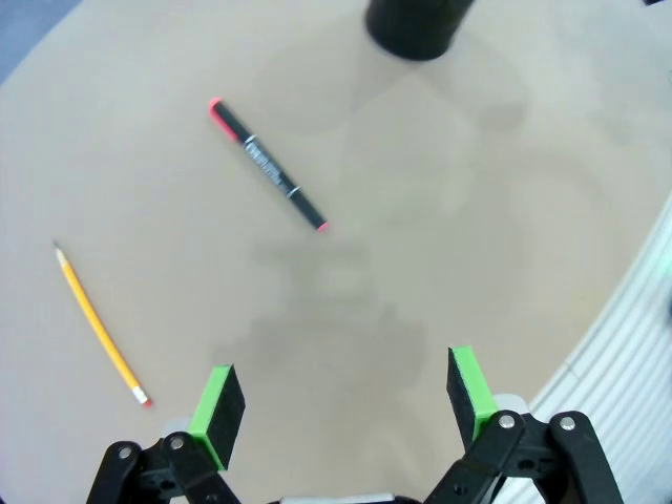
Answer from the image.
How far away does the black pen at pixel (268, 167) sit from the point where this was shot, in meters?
0.275
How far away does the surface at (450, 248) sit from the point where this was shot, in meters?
0.289
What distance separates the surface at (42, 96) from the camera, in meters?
0.273
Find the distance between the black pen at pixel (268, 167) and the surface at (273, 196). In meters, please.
0.023
